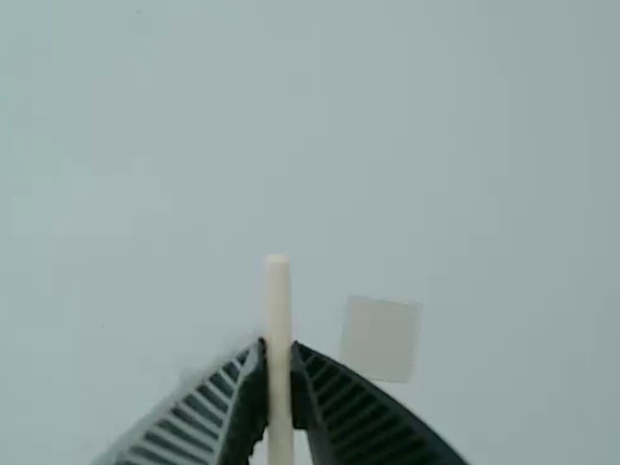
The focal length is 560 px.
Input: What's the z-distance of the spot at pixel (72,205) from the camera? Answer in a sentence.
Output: The photo places the spot at pixel (72,205) at a depth of 13.6 inches.
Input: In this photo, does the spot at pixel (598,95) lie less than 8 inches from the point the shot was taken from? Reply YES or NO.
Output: NO
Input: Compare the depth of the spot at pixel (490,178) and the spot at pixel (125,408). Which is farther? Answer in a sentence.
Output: Measured from the camera, the farther of the spot at pixel (490,178) and the spot at pixel (125,408) is the spot at pixel (490,178).
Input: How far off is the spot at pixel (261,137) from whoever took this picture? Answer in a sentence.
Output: The z-distance from the camera to the spot at pixel (261,137) is 14.9 inches.
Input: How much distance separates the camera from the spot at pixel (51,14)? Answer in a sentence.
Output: Looking through the camera, the spot at pixel (51,14) is about 13.7 inches away.
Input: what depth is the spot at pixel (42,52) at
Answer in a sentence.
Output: The estimated depth of the spot at pixel (42,52) from the camera is 13.6 inches.
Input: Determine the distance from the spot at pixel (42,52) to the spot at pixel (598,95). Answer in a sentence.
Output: A straight line from the spot at pixel (42,52) to the spot at pixel (598,95) would be 15.6 inches long.
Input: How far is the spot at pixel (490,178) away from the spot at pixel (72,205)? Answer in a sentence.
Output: The vector from the spot at pixel (490,178) to the spot at pixel (72,205) has a length of 11.3 inches.
